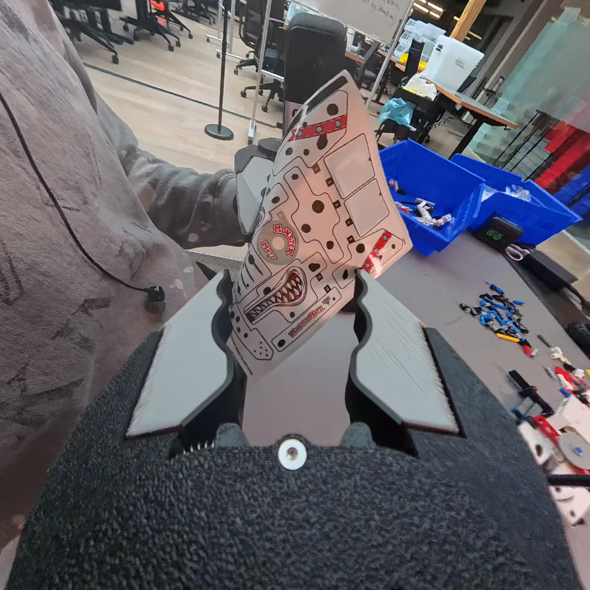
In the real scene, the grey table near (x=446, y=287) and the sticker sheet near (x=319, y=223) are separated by 40.8 cm, point to point.
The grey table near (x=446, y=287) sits 44.3 cm from the camera.
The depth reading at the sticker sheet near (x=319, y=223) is 12.9 cm.
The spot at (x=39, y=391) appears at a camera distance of 12.7 cm.
